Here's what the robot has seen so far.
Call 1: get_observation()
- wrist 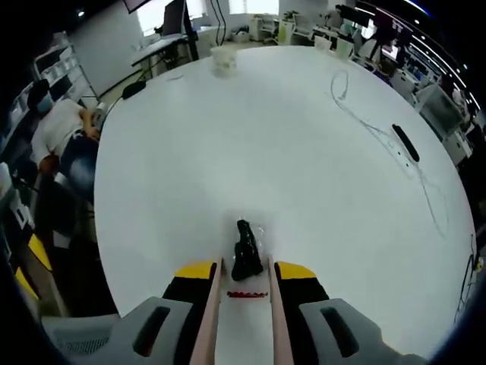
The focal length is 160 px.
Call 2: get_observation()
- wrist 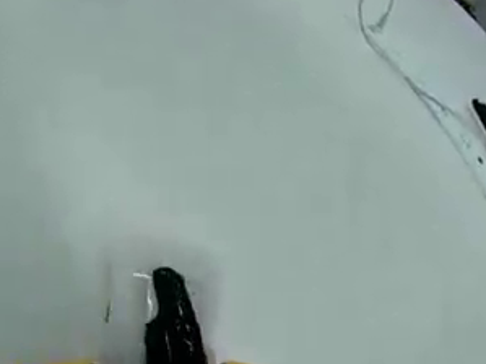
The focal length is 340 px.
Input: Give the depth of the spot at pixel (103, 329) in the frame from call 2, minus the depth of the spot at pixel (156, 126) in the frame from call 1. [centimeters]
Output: -13.1 cm.
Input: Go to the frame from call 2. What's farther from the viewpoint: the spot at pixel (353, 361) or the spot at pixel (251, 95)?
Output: The spot at pixel (251, 95).
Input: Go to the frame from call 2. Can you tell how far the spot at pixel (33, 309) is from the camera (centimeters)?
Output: Roughly 13.8 cm.
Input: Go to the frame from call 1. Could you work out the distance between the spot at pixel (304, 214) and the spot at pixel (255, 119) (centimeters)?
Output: Roughly 18.3 cm.
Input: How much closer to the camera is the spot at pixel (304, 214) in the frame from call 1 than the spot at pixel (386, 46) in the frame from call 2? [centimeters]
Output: 17.7 cm.
